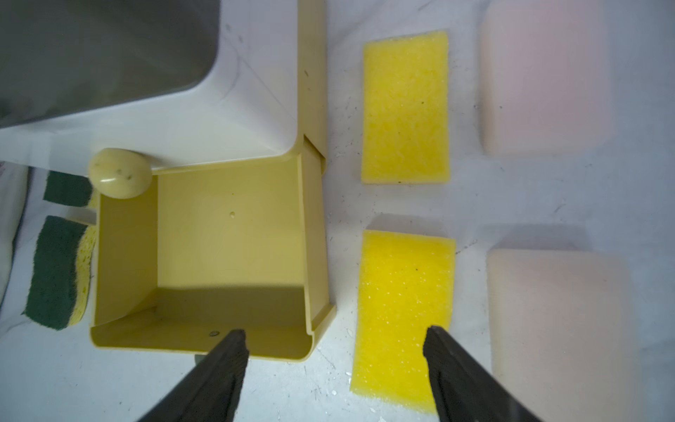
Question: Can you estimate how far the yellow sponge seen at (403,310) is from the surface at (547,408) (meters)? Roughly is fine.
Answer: 0.10

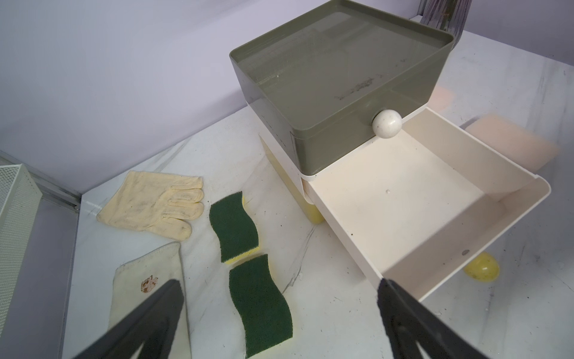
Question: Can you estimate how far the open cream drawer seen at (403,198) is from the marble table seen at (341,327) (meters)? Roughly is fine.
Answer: 0.19

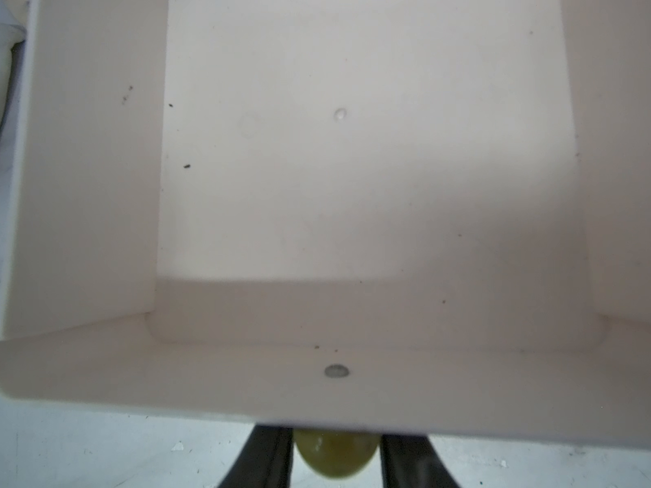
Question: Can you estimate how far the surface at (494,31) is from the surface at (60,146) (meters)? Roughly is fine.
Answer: 0.17

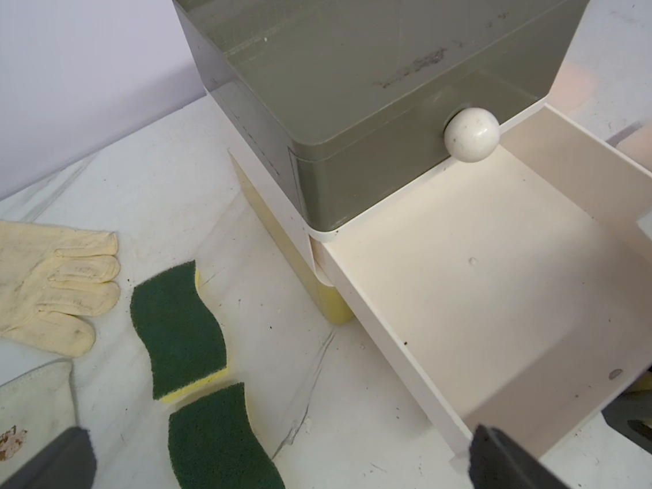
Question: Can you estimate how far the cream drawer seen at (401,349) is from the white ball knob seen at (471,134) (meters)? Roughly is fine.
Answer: 0.12

